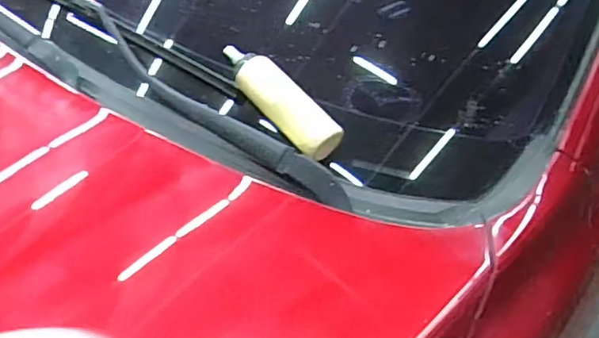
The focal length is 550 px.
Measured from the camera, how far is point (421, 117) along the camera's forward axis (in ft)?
2.38

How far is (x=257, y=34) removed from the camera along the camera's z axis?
2.595 ft

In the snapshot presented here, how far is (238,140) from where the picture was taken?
706mm

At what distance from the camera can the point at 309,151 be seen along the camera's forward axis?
2.212ft

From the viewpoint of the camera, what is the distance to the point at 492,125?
711 mm

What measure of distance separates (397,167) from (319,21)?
23.2cm

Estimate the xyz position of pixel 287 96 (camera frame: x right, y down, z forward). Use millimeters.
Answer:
(-16, -92, 697)

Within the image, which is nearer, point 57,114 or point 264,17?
point 57,114

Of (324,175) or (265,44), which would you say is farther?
(265,44)

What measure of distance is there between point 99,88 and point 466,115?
0.51 m

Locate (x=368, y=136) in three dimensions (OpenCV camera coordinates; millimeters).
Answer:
(93, -43, 733)

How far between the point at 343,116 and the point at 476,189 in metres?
0.20

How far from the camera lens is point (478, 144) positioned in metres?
0.71

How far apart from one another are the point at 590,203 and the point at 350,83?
343mm

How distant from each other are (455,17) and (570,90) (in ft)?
0.58

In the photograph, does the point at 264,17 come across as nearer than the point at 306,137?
No

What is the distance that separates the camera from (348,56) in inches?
29.91

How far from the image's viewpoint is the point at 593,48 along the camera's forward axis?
2.408ft

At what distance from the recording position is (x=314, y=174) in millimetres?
661

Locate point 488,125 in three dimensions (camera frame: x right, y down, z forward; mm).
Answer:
(246, -56, 712)

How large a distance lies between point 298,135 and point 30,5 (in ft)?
4.64
